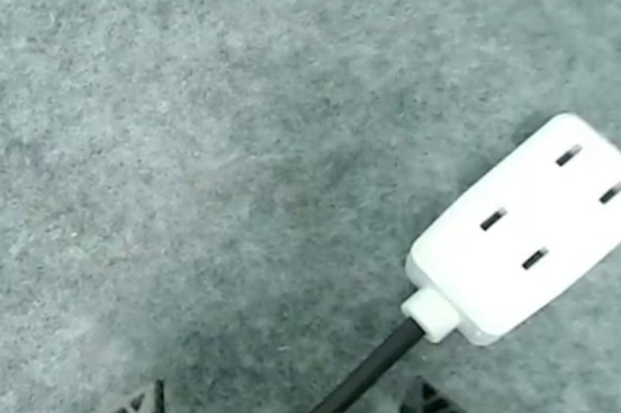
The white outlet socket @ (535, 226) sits 14.4 cm from the camera.
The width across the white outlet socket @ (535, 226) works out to 3.0 cm.
